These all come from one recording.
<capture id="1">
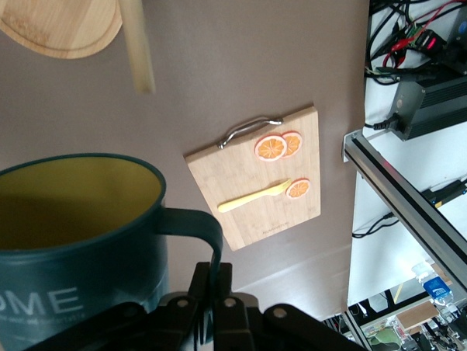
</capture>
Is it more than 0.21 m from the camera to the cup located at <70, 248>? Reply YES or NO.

NO

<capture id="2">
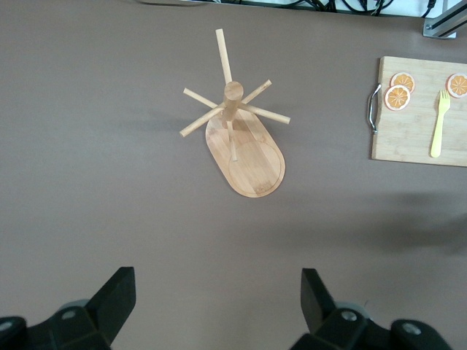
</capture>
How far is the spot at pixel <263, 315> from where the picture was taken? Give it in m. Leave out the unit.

0.671

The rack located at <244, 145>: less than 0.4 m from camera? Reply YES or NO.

NO

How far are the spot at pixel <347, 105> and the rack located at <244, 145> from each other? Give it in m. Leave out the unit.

0.260

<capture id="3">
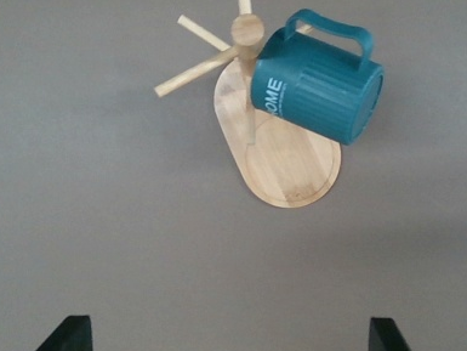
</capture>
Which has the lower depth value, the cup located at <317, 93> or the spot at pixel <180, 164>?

cup located at <317, 93>

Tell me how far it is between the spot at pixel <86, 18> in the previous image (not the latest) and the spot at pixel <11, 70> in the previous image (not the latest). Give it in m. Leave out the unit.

0.195

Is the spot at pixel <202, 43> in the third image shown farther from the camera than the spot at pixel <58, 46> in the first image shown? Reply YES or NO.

YES

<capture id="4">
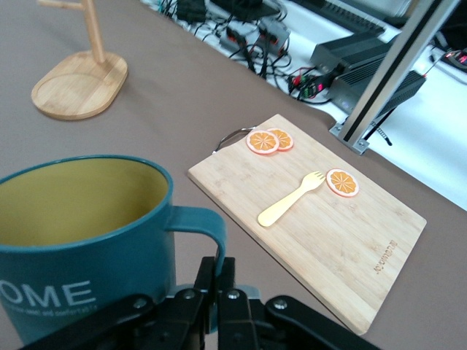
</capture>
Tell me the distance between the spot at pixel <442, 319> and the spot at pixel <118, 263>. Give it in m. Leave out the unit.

0.460

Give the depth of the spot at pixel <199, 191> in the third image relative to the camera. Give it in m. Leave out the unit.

0.654

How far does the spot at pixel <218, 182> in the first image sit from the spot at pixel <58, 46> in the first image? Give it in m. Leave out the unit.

0.319

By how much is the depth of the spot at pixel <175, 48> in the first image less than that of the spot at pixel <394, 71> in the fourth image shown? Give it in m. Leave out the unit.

0.061

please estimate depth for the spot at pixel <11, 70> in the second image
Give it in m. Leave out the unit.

0.606

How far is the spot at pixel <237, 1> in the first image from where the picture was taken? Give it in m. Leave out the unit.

0.366

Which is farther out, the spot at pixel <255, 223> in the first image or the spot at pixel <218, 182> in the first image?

spot at pixel <255, 223> in the first image

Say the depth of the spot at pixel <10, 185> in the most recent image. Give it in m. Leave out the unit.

0.130

